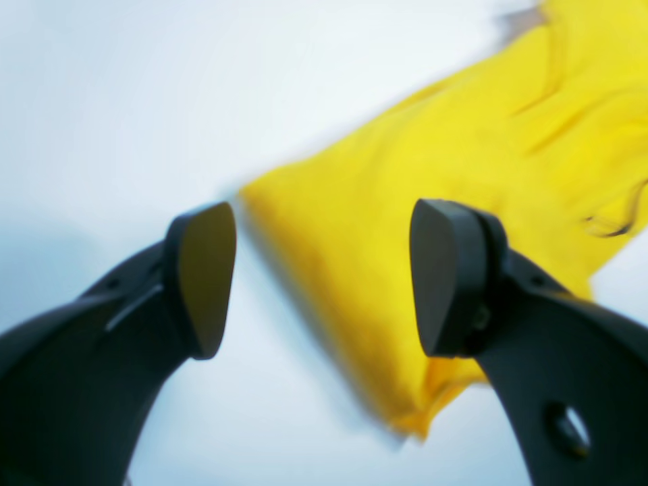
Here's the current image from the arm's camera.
Identify the one closer to the camera: the point at column 374, row 175 or the point at column 230, row 347. -> The point at column 230, row 347
Give me the depth of the point at column 622, row 145. Round it. -> 31 cm
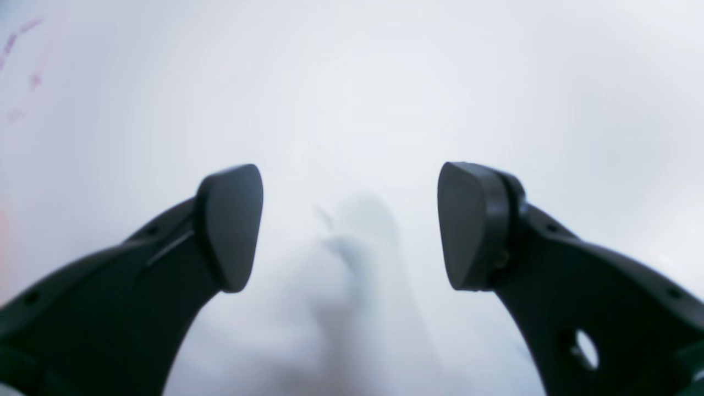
Identify the one closer to the camera: the point at column 152, row 50 or the point at column 214, row 265. -> The point at column 214, row 265
Give me the depth of the point at column 182, row 238. Round it. -> 7 cm
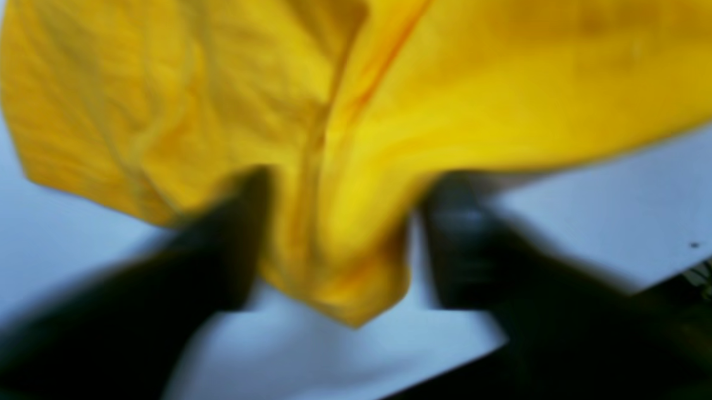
Identify the one closer to the camera: the point at column 362, row 381 or the point at column 563, row 186. -> The point at column 563, row 186
Give me the depth of the point at column 663, row 39. Round it. -> 12 cm
